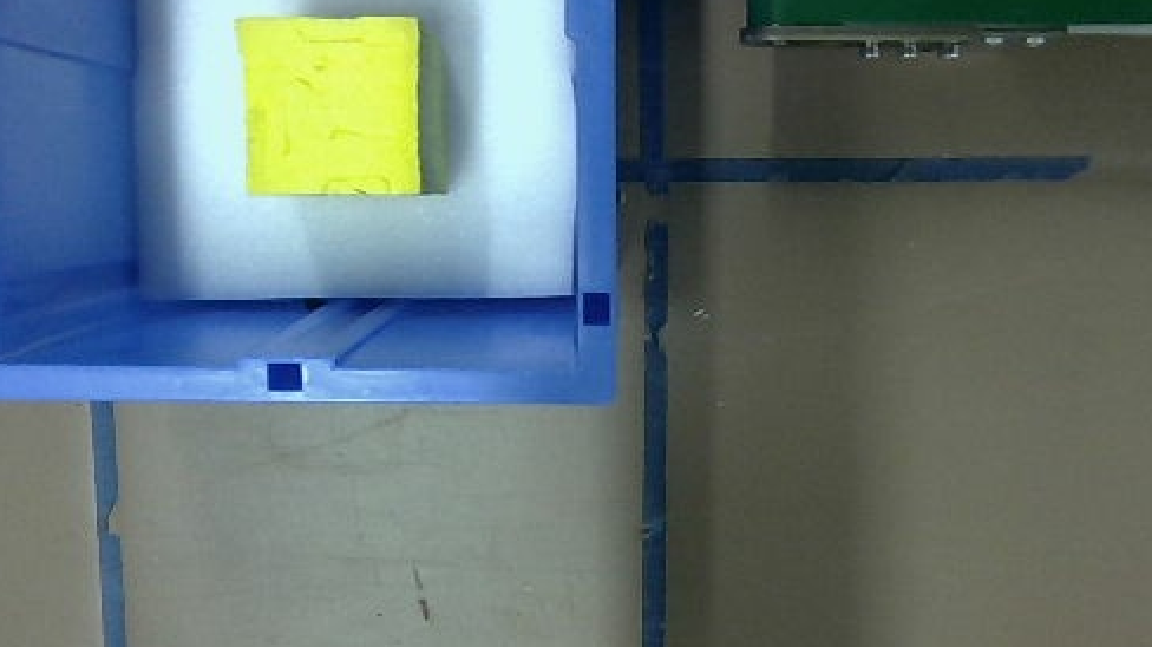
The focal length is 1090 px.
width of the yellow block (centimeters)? 5.9 centimeters
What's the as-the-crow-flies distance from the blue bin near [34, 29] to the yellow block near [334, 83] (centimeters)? 10.1 centimeters
